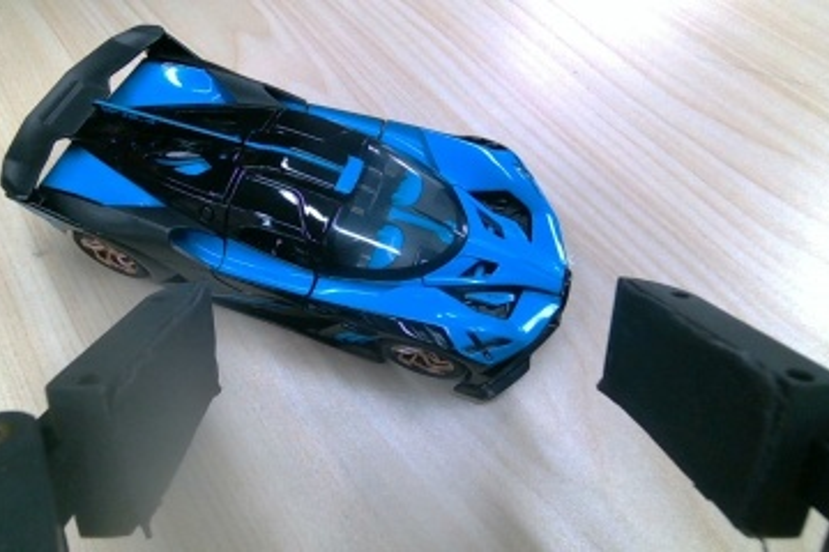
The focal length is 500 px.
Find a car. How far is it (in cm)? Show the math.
Location: (360, 224)
Edge pixels: (36, 111), (565, 299)
Span in pixels = sqrt((565 - 36)^2 + (299 - 111)^2) = 561 px
Actual span ≈ 14.5 cm
Distance from the camera = focal length * actual span / span in pixels = 500 * 14.5 / 561 = 12.9 cm
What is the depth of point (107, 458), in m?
0.062
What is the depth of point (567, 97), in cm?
18.8
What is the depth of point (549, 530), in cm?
11.8
